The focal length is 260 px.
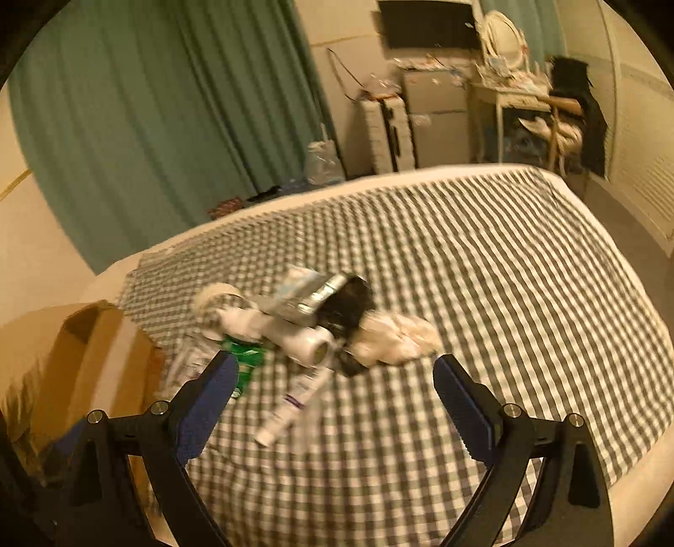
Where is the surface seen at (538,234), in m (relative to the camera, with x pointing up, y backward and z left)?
(0.075, -0.315, -0.320)

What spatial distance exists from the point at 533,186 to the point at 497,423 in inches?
20.88

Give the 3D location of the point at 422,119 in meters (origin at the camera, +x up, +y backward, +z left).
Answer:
(1.018, -1.327, -0.534)

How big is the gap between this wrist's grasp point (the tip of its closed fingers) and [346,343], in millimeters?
172

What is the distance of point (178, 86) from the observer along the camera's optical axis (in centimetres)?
120.1

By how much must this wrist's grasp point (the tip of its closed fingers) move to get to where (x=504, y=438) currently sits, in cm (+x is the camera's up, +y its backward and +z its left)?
(-1.1, 7.4, -5.0)

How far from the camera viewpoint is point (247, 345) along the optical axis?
311 mm

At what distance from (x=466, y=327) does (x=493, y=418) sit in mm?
229

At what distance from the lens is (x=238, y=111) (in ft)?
5.43

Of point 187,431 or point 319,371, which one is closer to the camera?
point 187,431

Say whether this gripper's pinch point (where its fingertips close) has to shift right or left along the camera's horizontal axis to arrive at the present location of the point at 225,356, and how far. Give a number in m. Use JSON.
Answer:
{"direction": "left", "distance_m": 0.048}

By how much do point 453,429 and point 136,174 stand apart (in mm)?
1513

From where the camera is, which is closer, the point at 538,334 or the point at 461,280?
the point at 538,334

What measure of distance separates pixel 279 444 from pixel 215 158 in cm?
208.7

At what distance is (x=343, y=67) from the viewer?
55.15 inches

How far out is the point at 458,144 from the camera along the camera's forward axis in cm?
145.2

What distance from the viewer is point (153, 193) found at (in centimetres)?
106.4

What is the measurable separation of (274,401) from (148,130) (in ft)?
4.98

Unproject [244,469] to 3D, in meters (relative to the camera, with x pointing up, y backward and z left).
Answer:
(-0.209, -0.219, 0.103)

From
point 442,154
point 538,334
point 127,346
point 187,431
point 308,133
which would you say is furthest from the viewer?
point 308,133

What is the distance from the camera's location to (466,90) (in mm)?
1201

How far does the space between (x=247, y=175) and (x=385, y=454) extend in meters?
2.29

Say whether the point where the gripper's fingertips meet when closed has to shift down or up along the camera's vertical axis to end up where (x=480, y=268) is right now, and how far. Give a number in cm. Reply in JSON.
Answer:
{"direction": "up", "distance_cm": 5.4}

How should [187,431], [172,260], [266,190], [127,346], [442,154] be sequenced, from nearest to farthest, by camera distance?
[187,431] < [127,346] < [172,260] < [442,154] < [266,190]

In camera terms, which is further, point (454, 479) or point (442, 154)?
point (442, 154)

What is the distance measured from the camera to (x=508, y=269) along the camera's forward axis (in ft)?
0.97

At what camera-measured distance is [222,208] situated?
5.653ft
